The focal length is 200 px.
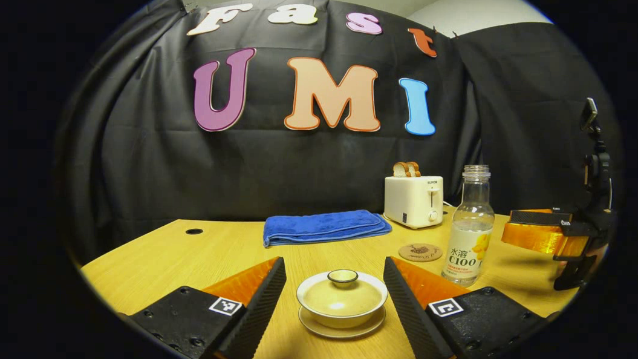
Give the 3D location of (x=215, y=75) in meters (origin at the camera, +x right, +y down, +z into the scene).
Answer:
(-0.366, -0.397, 0.506)

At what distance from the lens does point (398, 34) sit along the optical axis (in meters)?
0.679

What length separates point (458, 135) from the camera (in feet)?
2.284

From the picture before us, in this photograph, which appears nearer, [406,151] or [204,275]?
[204,275]

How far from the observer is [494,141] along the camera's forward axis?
0.526 metres

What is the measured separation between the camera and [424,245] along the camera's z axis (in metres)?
0.330

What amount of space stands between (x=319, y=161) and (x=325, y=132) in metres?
0.113

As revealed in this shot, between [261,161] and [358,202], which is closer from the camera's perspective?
[261,161]

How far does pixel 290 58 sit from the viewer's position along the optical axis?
22.92 inches

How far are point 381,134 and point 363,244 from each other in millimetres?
476

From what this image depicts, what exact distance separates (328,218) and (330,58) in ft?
2.197

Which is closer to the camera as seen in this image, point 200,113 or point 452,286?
point 452,286

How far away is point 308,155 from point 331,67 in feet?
1.305

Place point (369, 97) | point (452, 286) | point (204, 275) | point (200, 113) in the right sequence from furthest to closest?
point (369, 97) > point (200, 113) > point (204, 275) > point (452, 286)

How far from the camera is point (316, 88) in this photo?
59.8 centimetres

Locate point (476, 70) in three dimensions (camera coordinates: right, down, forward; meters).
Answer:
(0.727, -0.590, 0.539)

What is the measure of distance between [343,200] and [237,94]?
0.525 metres

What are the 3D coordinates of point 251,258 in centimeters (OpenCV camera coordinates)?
(-13.2, 17.1, 33.1)

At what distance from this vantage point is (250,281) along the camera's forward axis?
104mm

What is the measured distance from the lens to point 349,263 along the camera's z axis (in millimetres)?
310

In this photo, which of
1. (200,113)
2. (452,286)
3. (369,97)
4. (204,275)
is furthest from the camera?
(369,97)

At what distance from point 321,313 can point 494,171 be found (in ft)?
2.716

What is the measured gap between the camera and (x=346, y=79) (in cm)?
62.6
